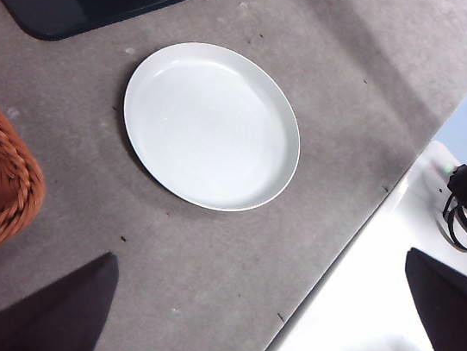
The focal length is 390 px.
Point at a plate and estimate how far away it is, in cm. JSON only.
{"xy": [211, 123], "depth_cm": 40.5}
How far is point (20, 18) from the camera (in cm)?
34.7
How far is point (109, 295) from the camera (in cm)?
11.7
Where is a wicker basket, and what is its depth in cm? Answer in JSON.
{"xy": [12, 183], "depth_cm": 25.5}
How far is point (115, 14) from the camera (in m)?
0.396
